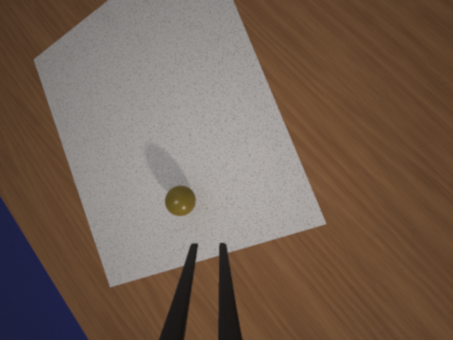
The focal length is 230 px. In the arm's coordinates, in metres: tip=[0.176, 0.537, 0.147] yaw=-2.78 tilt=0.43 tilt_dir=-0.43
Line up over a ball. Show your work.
Ball: at (180, 200)
Spot straight below the gripper: (246, 206)
Error right in the picture ≈ -0.079 m
Error up in the picture ≈ 0.012 m
Picture right, in the arm's axes = (cos(yaw), sin(yaw)) = (cos(-2.78), sin(-2.78)) = (-0.935, -0.354)
Picture up, in the arm's axes = (-sin(yaw), cos(yaw)) = (0.354, -0.935)
Move = error right × picture right + error up × picture up = -0.079 × (-0.935, -0.354) + 0.012 × (0.354, -0.935) = (0.078, 0.017) m
Goal = tip + move = (0.176, 0.537) + (0.078, 0.017) = (0.254, 0.554) m
Length of the move = √(0.078² + 0.017²) = 0.080 m
Lined up before the move (within 0.02 m)? 0.080 ≥ 0.02, so no
